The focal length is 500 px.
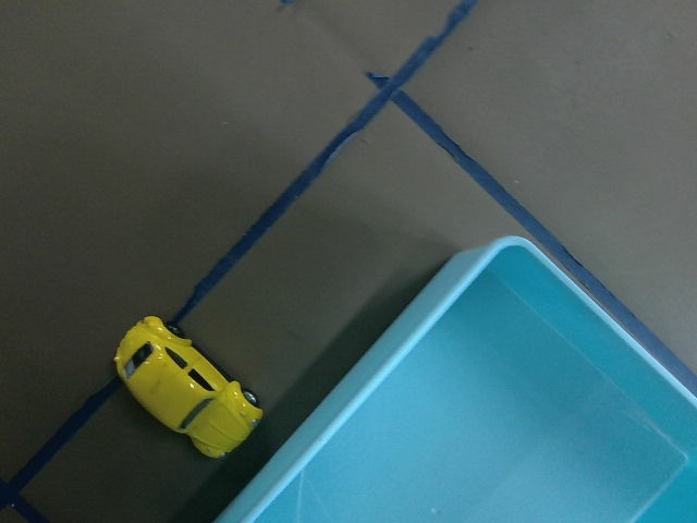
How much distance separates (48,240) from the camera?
35.0 cm

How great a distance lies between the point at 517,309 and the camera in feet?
1.149

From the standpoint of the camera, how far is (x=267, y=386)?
35.5cm

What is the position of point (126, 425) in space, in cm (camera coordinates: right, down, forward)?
(-15.8, 11.7, 35.7)

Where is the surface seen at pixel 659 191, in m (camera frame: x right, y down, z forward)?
(0.215, -0.048, 0.349)

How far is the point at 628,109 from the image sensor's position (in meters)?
0.344

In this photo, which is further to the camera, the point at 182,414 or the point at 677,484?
the point at 677,484

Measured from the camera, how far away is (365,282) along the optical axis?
35.1cm

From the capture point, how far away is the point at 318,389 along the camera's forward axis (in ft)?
1.163

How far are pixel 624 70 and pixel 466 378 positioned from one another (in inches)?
9.35

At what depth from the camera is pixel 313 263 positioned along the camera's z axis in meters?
0.350

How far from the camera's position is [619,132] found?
1.132 feet

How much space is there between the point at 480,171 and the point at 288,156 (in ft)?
0.436

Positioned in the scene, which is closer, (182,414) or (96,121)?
(182,414)

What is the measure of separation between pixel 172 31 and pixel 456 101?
0.200m

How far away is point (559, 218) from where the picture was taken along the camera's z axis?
0.349m

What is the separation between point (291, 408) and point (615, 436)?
23.0cm

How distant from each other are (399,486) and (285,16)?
1.100 feet

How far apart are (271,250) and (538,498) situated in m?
0.258

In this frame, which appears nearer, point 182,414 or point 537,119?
point 182,414

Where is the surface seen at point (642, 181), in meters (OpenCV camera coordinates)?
(0.202, -0.054, 0.348)
